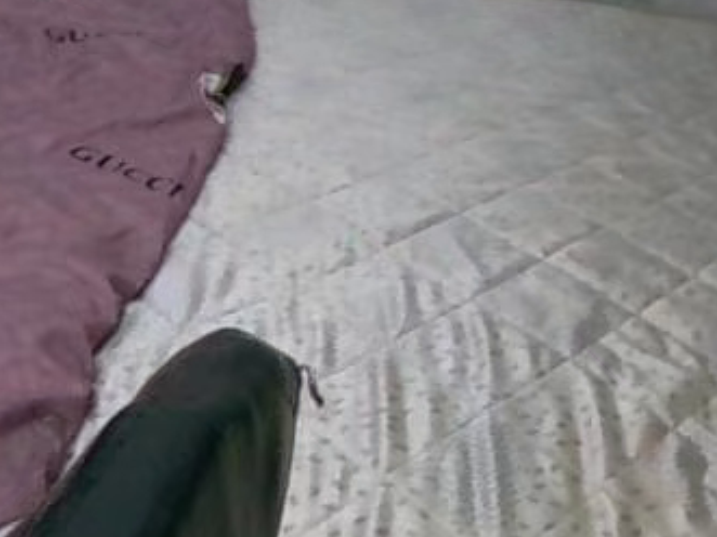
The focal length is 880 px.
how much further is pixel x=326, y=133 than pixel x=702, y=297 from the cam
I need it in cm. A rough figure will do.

18 cm

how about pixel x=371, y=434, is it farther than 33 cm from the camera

yep

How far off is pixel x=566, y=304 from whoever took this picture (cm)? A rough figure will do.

70 cm

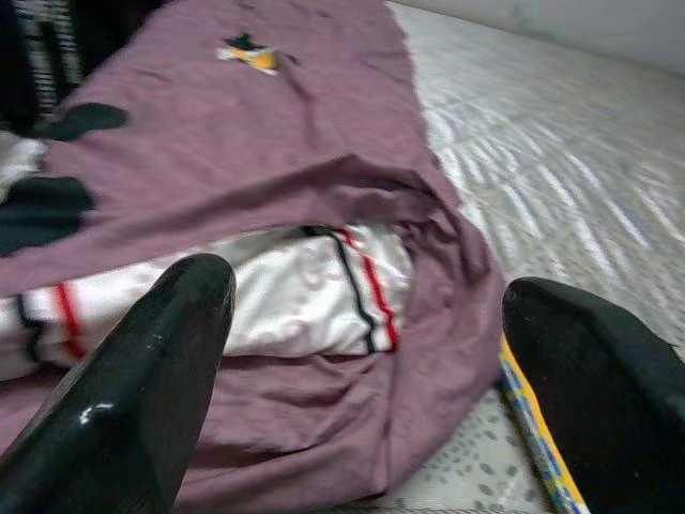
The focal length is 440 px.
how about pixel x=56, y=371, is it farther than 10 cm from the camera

yep

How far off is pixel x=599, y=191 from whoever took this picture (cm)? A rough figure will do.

60 cm

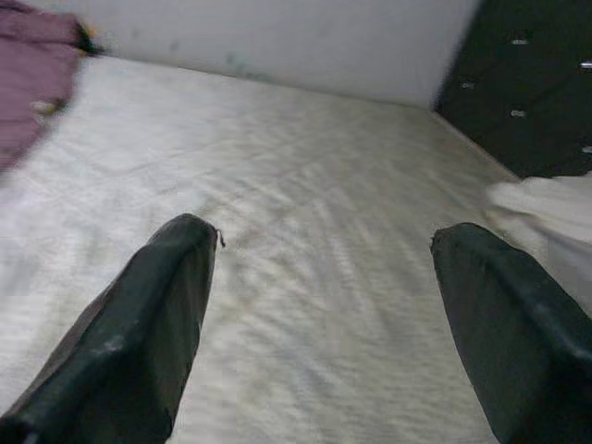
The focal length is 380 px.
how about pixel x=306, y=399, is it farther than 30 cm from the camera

yep

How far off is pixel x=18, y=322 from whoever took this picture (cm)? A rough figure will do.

43 cm

